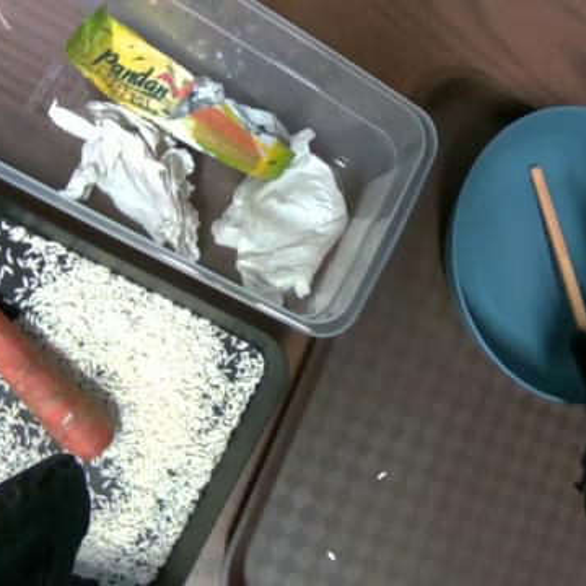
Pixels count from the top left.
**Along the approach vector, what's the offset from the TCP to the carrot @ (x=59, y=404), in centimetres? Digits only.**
16.4

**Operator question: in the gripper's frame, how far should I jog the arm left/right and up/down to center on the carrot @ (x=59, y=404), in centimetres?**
15.1 to the left, then 11.1 down

